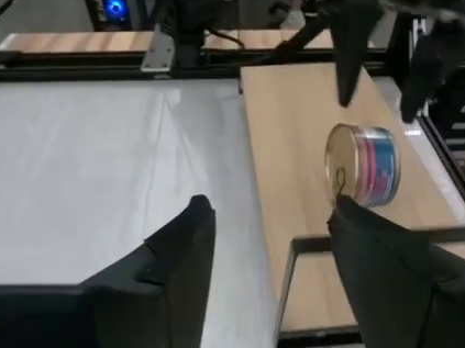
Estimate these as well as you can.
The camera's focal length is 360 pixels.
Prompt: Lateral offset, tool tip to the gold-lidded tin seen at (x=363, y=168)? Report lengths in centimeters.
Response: Right 9.9 centimeters.

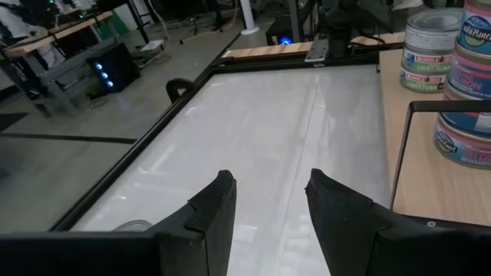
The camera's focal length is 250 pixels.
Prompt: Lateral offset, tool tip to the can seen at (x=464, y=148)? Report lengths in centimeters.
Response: Right 21.6 centimeters.

